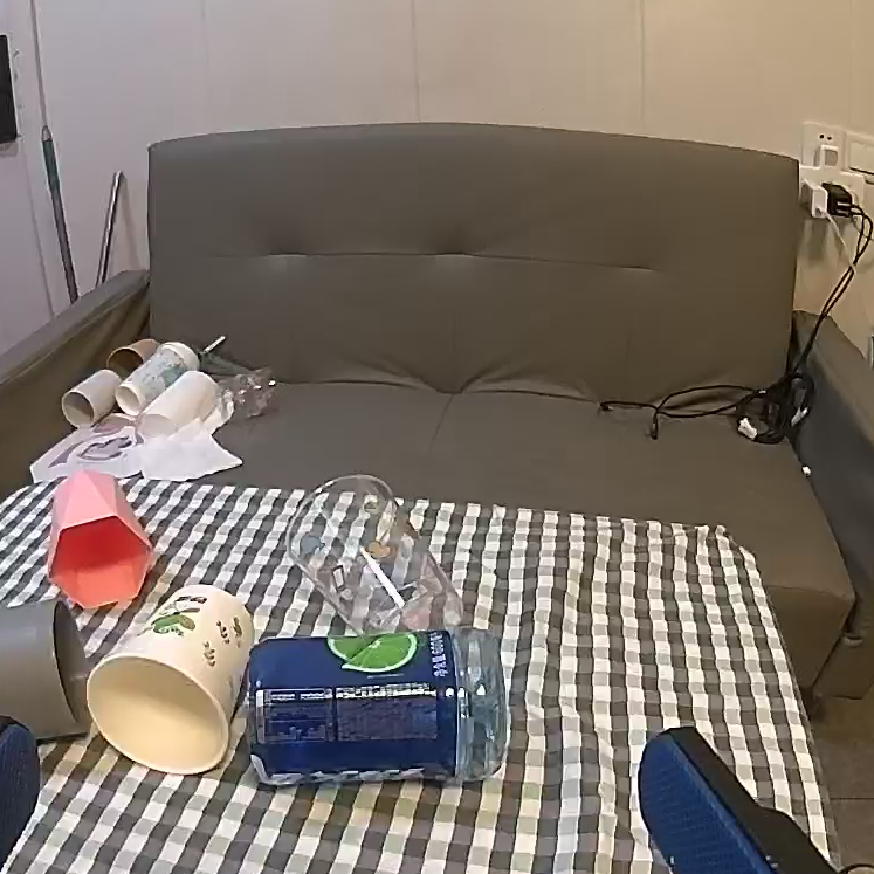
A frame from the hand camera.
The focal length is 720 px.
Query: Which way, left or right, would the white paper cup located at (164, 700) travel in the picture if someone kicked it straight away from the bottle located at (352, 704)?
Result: left
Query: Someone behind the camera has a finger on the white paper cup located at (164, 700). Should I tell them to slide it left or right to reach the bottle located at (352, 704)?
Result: right
